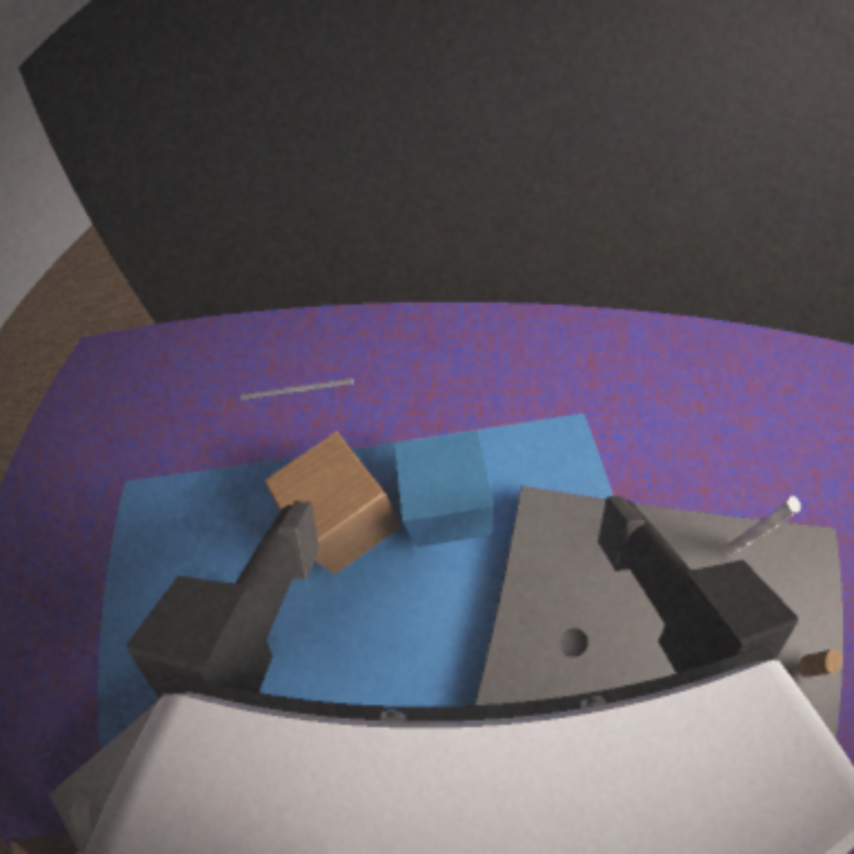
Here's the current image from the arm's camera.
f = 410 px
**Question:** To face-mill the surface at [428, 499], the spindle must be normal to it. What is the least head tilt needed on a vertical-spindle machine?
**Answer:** 0 deg

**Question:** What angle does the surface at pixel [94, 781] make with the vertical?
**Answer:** 90 deg

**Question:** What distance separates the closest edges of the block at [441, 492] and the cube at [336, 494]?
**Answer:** 6 millimeters

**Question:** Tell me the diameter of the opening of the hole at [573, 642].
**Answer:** 14 millimeters

